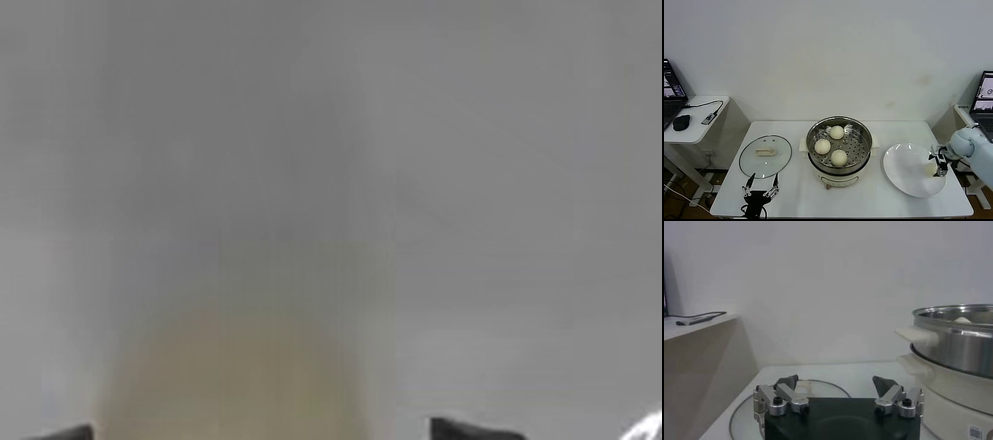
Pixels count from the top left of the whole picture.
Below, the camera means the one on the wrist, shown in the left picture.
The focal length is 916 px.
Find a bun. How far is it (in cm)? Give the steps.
Position in the image: (234, 402)
Opposite edges: (95, 417), (366, 417)
Size in pixels = 366 - 95 = 271 px
Physical size ≈ 8.2 cm
Depth = focal length × physical size / size in pixels = 916 × 8.2 / 271 = 27.7 cm
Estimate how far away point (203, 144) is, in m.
0.257
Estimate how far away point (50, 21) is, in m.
0.243
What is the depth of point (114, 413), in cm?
26.1
